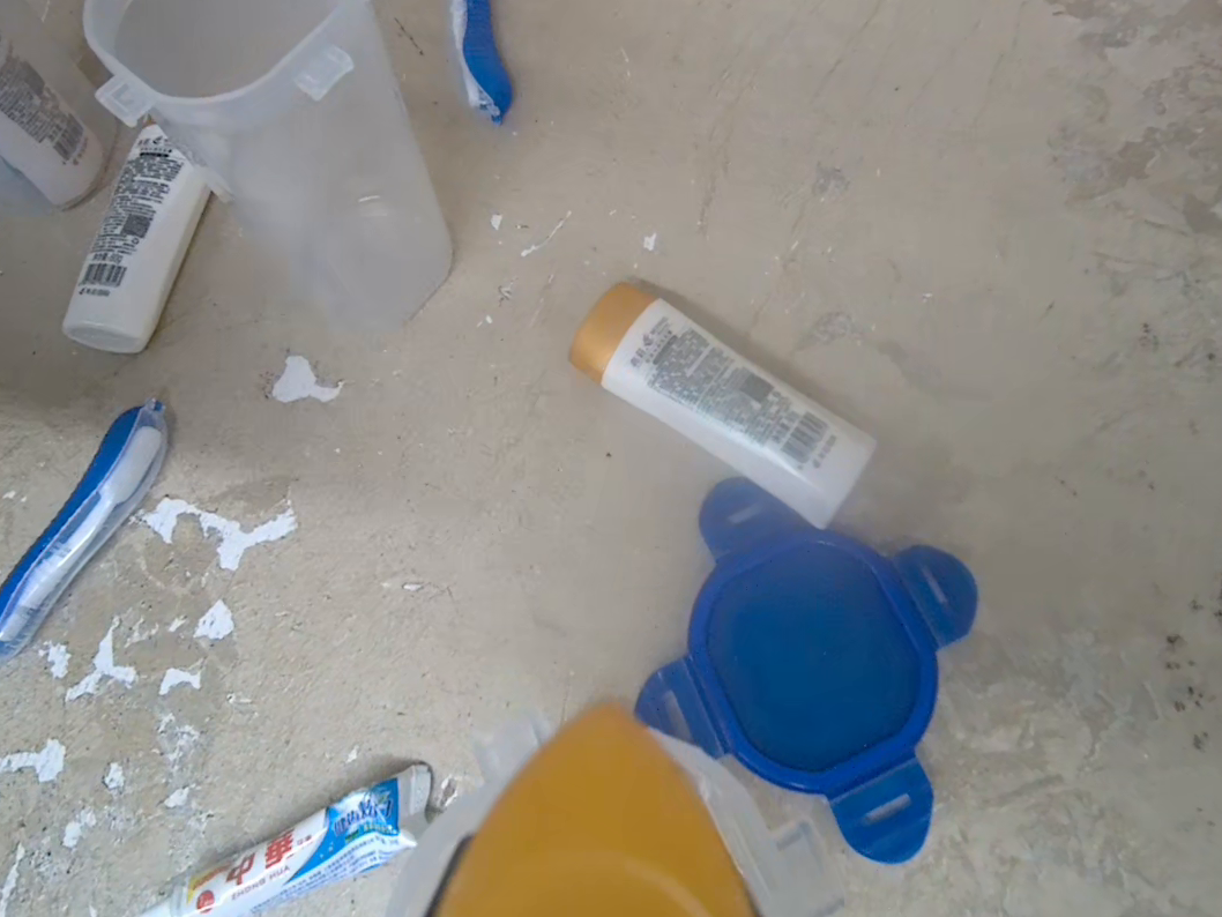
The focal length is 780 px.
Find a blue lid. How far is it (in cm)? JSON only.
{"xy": [805, 681], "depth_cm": 27.5}
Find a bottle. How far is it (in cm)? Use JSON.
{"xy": [642, 350], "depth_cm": 30.3}
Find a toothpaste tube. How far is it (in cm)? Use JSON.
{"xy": [366, 826], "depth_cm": 26.4}
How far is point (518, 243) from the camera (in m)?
0.354
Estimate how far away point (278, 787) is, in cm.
28.3
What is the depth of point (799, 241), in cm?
34.3
